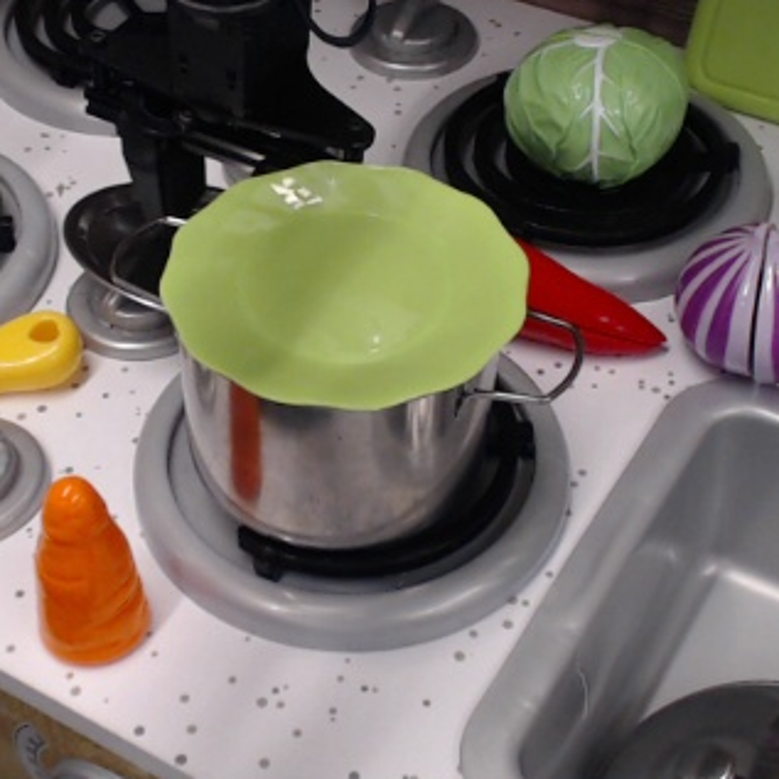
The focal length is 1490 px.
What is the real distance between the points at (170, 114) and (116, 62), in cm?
2.5
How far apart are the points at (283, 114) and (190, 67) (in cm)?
3.2
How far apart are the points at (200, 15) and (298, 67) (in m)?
0.058
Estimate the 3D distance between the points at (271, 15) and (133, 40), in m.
0.059
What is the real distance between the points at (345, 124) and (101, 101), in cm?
8.9
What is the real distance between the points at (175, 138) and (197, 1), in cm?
7.4
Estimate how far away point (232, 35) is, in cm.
44.4
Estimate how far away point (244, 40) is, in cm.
44.4
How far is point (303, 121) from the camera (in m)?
0.467
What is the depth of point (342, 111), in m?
0.471
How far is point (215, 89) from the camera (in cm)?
46.4
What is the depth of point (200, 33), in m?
0.449
